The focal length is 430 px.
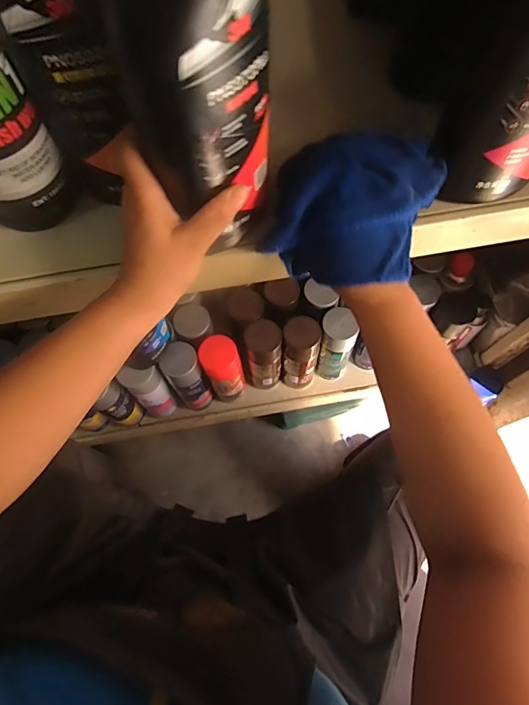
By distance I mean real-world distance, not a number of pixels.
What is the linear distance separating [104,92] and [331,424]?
0.825 meters

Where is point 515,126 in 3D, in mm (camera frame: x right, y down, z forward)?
(176, -158, 299)

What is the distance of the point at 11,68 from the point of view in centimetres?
27.8

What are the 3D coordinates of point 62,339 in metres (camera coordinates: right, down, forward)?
(-0.141, -0.009, 0.298)

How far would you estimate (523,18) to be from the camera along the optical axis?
0.842ft

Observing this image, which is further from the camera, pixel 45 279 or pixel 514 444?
pixel 514 444

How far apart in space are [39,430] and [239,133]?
0.799 feet

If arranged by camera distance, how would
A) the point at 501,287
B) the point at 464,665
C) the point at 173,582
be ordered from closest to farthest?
the point at 464,665 < the point at 173,582 < the point at 501,287

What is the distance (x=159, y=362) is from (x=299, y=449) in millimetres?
429

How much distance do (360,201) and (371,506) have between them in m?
0.349

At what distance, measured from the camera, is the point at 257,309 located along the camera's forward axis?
0.729 m

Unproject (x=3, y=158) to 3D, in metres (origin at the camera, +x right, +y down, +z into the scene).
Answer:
(-0.187, -0.138, 0.305)

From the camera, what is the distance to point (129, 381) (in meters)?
0.673

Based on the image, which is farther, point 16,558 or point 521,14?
point 16,558

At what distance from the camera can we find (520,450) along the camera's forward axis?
40.67 inches

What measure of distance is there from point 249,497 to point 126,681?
691 millimetres

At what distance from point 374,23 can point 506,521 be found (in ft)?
1.607

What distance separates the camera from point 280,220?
338 mm

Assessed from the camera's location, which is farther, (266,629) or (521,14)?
(266,629)

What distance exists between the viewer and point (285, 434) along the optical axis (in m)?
0.976

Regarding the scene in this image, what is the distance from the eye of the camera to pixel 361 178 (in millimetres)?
302

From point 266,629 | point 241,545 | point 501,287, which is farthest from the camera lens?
point 501,287

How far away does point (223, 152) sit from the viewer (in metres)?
0.273
